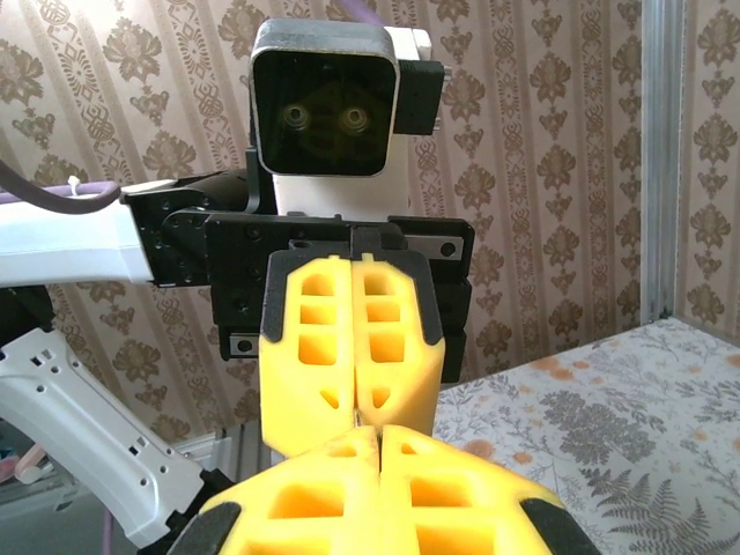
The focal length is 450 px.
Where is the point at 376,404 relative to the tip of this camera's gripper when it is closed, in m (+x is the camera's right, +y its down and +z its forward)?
(0.000, -0.005, 0.016)

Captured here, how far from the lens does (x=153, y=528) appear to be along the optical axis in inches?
14.06

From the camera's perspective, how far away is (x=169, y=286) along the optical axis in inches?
10.17

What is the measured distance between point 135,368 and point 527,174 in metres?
0.678

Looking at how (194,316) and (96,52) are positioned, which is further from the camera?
(194,316)

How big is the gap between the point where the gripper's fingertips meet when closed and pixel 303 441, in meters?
0.024

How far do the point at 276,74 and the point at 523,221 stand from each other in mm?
672

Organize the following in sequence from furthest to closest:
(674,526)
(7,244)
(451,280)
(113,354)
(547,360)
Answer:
(547,360) → (113,354) → (674,526) → (7,244) → (451,280)

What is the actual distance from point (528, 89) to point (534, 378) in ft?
1.448

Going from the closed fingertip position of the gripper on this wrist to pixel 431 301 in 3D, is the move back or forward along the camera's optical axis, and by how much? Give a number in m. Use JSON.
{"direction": "forward", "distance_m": 0.041}

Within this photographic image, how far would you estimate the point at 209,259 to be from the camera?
160mm

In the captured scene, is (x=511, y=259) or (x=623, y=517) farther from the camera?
(x=511, y=259)

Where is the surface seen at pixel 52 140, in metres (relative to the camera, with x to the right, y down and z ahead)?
(-0.406, -0.173, 0.565)

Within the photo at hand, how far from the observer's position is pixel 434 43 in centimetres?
63.0

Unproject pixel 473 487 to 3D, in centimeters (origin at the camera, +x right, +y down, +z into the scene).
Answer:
(1.6, 3.3, 7.0)

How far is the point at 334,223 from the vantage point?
16.6 centimetres

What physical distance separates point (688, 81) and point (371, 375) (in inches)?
31.79

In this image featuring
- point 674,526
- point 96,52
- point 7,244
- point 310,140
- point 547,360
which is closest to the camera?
point 310,140

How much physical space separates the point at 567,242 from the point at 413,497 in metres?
0.781

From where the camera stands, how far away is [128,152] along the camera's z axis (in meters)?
0.587

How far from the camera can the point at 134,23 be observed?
0.546 meters

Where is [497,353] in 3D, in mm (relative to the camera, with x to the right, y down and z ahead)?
(223, 136, 810)

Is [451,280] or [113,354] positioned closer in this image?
[451,280]

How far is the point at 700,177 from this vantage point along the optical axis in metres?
0.701

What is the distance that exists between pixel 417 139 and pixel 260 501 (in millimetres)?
650

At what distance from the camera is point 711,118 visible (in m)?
0.659

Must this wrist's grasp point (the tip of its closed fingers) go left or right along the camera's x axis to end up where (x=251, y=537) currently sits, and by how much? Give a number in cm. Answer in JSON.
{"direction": "left", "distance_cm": 1.7}
